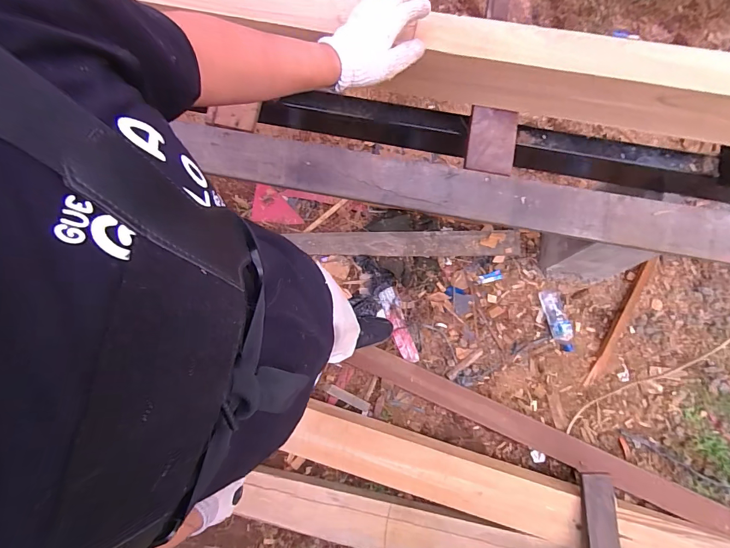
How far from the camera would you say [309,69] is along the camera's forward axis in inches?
18.07

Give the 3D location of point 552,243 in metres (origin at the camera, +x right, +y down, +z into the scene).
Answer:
(0.670, -0.108, 1.343)

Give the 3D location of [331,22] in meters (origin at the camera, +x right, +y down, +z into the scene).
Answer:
(-0.056, -0.416, 0.623)

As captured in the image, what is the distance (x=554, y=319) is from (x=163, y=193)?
1.455 m

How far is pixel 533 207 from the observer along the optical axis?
69.8cm

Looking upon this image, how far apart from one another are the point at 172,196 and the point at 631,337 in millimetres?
1712

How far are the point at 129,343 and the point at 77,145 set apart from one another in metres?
0.092

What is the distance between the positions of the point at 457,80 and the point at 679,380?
147.4 centimetres

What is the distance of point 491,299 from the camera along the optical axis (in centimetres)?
143.6

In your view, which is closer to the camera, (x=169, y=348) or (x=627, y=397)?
(x=169, y=348)

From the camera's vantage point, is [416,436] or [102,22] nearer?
[102,22]

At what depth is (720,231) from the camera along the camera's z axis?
683mm

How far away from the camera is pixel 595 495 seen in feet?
3.823

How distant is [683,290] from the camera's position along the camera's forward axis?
1476 millimetres

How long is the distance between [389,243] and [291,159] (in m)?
0.750

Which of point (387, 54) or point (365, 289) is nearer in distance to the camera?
point (387, 54)

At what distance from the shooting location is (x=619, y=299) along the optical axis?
4.805 feet

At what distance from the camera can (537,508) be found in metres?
1.189

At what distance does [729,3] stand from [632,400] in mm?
1989

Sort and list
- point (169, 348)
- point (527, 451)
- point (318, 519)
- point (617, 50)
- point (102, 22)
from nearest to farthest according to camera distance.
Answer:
1. point (169, 348)
2. point (102, 22)
3. point (617, 50)
4. point (318, 519)
5. point (527, 451)

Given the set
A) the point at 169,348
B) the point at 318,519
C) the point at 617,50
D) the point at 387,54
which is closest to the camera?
the point at 169,348

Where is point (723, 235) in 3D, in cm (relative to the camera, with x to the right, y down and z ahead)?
(65.5, -7.0, 68.6)

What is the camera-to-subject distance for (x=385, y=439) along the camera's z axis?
3.952 feet
